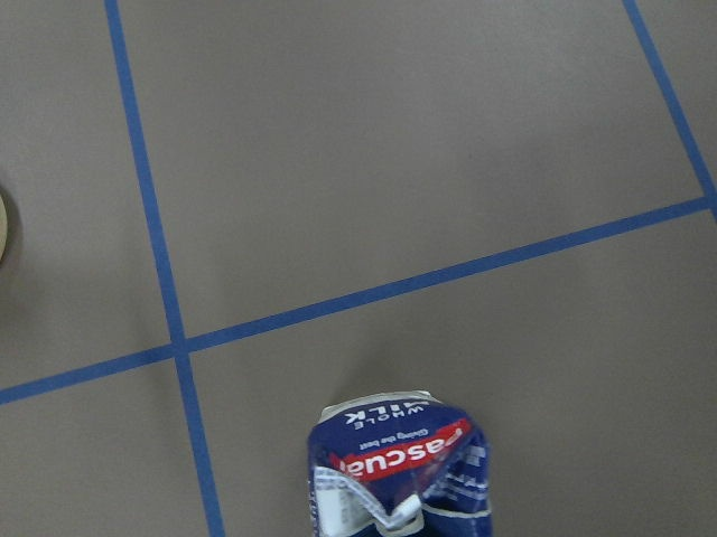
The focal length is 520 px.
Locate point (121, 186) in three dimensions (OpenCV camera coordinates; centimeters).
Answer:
(-17.4, -6.3, 38.2)

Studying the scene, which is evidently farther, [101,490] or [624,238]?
[624,238]

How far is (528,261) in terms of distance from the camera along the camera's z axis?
37.2cm

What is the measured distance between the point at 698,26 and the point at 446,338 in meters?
0.321

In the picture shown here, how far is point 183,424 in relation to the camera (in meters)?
0.350

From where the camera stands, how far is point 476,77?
399mm

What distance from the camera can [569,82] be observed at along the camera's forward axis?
0.399 m

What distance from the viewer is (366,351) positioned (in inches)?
14.15

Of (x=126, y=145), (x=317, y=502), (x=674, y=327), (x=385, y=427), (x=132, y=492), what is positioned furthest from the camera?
(x=126, y=145)

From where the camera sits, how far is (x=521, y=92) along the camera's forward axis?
397 mm

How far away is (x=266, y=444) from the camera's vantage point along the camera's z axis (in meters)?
0.348

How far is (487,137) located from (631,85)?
0.120 meters

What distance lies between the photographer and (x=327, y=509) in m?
0.152

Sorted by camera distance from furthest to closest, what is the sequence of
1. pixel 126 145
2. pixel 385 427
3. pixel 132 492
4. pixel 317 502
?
pixel 126 145 > pixel 132 492 > pixel 385 427 > pixel 317 502

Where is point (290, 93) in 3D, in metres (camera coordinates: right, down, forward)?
(-0.052, -0.136, 0.396)

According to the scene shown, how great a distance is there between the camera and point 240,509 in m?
0.340

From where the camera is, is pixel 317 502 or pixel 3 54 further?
pixel 3 54

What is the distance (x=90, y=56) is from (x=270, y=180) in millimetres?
176

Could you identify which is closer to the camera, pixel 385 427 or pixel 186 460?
pixel 385 427

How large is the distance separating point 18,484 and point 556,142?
444mm

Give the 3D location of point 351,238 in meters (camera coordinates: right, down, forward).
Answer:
(-0.006, -0.024, 0.375)

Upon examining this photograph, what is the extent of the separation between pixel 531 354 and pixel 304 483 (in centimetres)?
17.7

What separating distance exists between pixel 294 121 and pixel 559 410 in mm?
280
